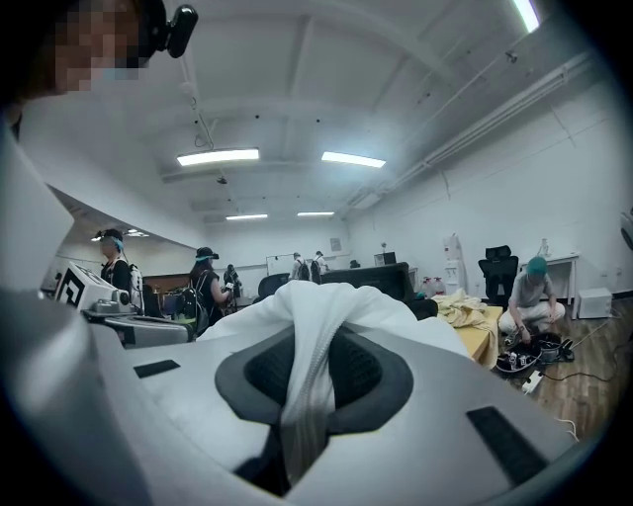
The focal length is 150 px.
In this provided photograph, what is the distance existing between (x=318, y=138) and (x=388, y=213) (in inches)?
110.81

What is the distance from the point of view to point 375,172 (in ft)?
11.31

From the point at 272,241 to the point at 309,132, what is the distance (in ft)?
12.45

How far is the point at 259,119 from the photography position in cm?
201.4

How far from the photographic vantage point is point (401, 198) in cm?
357.9

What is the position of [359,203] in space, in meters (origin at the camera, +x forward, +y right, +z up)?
(4.558, 1.331, 1.509)

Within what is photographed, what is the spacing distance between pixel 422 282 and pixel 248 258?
5415 millimetres

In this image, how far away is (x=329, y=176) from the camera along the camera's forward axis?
12.877ft

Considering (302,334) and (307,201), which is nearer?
(302,334)

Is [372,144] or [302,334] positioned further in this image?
[372,144]

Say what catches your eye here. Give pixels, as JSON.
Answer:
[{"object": "cloth", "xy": [316, 316]}]

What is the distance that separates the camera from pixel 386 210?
4188mm

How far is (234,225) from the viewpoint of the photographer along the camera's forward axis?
507.3cm

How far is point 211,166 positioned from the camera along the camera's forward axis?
2.69 metres

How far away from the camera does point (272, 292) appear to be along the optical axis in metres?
1.09

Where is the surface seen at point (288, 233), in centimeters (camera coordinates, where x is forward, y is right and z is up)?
(549.5, -110.6, 61.7)

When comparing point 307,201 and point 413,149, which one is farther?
point 307,201

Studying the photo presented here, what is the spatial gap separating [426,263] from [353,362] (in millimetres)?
3911
